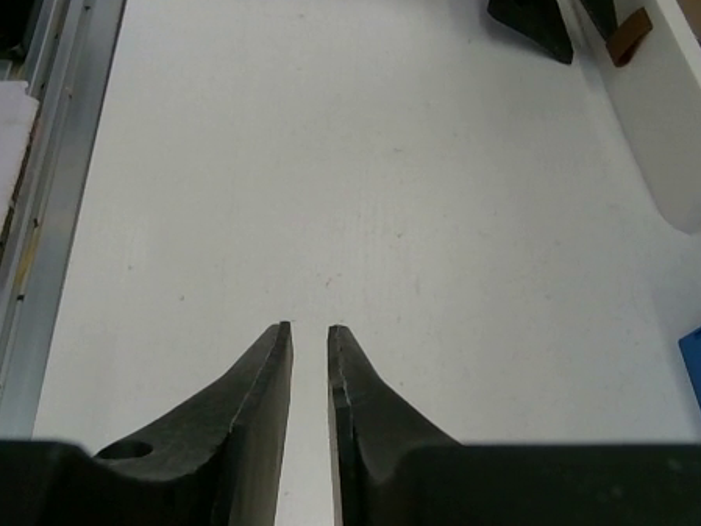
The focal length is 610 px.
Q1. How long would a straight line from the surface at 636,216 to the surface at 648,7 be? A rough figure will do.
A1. Around 0.14 m, point to point.

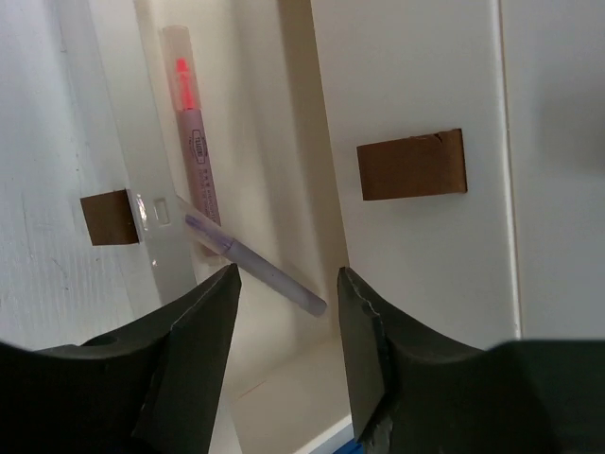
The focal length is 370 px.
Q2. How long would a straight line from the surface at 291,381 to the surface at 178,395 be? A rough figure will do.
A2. Around 0.15 m, point to point.

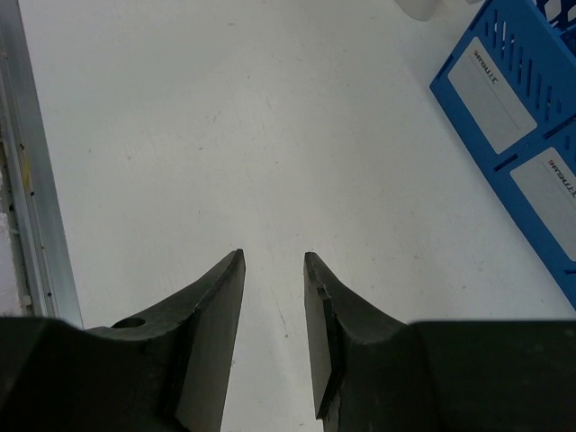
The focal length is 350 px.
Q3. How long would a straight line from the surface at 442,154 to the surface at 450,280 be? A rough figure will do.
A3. Around 0.12 m, point to point.

